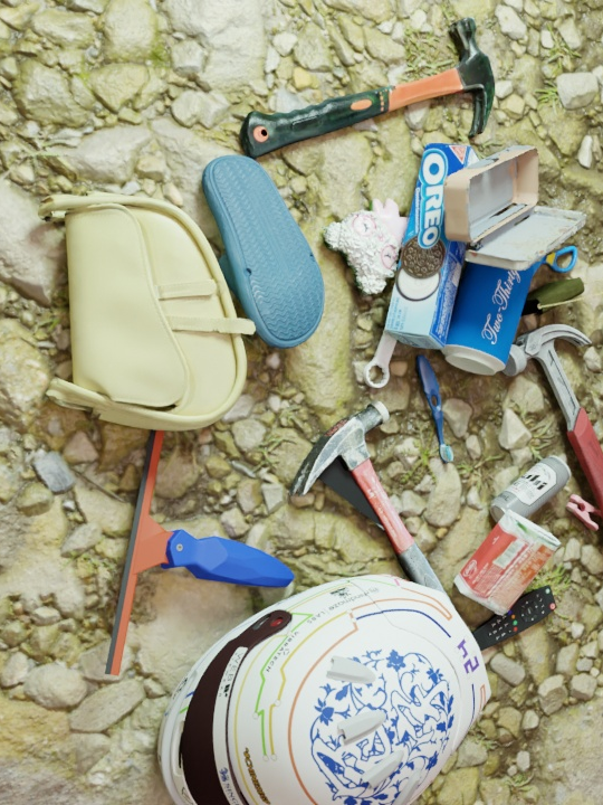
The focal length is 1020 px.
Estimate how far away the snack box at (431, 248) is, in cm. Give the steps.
Opposite edges: (456, 144), (414, 347)
Real span parallel to the image plane ~ 23.4 cm
Apparent span = sqrt((456 - 414)**2 + (347 - 144)**2) = 207 px
Distance from the camera = focal length * real span / apparent span = 1020 * 23.4 / 207 = 115.3 cm
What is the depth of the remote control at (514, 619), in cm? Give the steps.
Opposite edges: (475, 639), (554, 595)
Real span parallel to the image plane ~ 11.0 cm
Apparent span = sqrt((554 - 475)**2 + (639 - 595)**2) = 90 px
Distance from the camera = focal length * real span / apparent span = 1020 * 11.0 / 90 = 124.7 cm
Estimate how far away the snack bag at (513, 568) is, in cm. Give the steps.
Opposite edges: (535, 523), (476, 602)
Real span parallel to the image plane ~ 11.6 cm
Apparent span = sqrt((535 - 476)**2 + (602 - 523)**2) = 99 px
Distance from the camera = focal length * real span / apparent span = 1020 * 11.6 / 99 = 119.5 cm
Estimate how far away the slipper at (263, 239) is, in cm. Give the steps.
Opposite edges: (215, 157), (306, 340)
Real span parallel to the image plane ~ 21.2 cm
Apparent span = sqrt((306 - 215)**2 + (340 - 157)**2) = 204 px
Distance from the camera = focal length * real span / apparent span = 1020 * 21.2 / 204 = 106.0 cm
